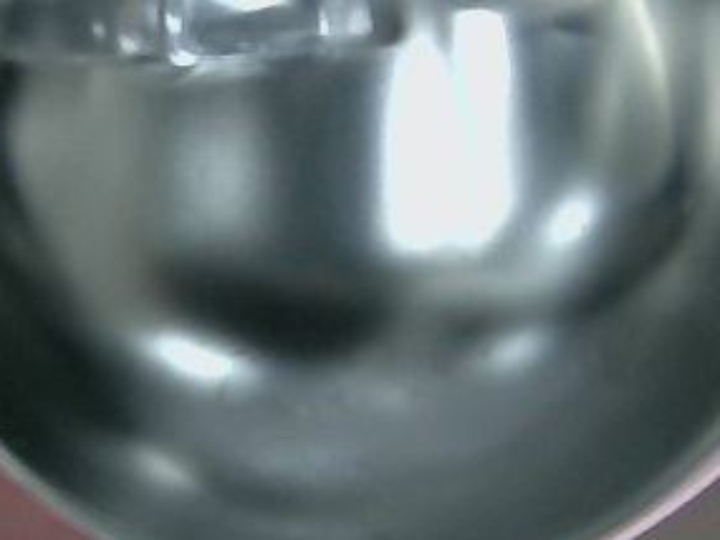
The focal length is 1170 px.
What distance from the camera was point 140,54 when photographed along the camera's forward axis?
0.433ft

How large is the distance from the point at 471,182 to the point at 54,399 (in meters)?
0.05

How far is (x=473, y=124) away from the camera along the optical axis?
131mm

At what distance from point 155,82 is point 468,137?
0.04 metres

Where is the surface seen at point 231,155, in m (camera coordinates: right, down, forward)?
(-0.014, -0.013, 0.128)

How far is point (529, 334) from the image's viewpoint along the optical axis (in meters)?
0.12

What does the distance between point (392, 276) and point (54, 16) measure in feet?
0.16

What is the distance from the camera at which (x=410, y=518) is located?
0.11m

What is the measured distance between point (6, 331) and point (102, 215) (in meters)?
0.02

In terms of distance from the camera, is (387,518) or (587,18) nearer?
(387,518)

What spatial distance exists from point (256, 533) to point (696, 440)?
0.04 meters

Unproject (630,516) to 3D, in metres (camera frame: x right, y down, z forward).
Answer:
(0.026, 0.024, 0.116)

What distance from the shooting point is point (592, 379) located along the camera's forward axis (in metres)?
0.12

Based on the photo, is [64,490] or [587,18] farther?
[587,18]

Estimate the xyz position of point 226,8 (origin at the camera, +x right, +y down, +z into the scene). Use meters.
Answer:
(-0.015, -0.030, 0.133)

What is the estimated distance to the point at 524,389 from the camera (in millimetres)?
117

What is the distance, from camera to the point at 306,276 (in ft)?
0.41

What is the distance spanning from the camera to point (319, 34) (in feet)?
0.44

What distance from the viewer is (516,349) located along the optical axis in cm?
12.0
